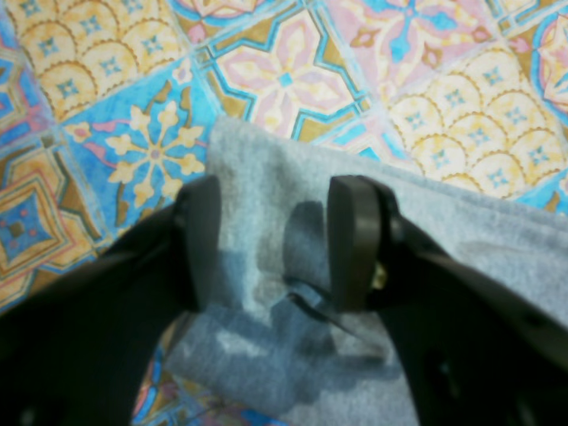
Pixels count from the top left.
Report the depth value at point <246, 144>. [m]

About 0.174 m

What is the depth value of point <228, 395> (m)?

About 0.166 m

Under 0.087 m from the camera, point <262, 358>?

Nope

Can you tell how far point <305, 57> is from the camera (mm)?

About 199 mm

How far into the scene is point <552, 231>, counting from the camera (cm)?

About 18.8 cm

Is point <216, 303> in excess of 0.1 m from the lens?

Yep

